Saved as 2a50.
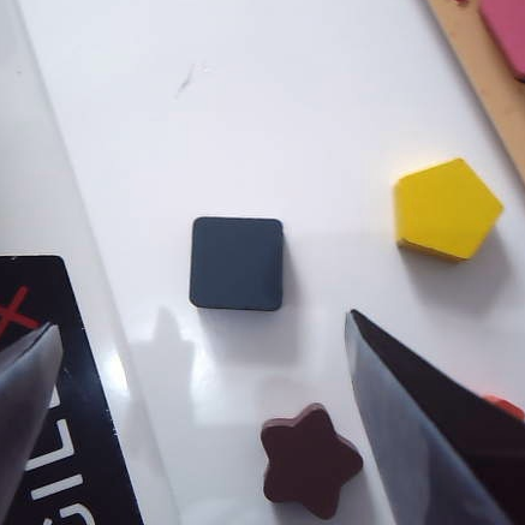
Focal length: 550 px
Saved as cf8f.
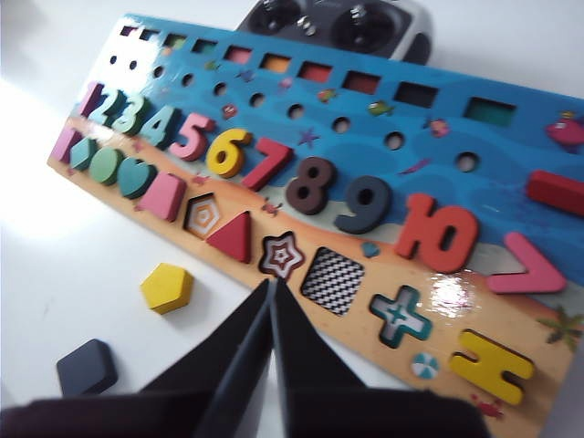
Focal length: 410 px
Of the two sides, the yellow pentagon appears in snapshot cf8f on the left.
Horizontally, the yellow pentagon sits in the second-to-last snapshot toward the right.
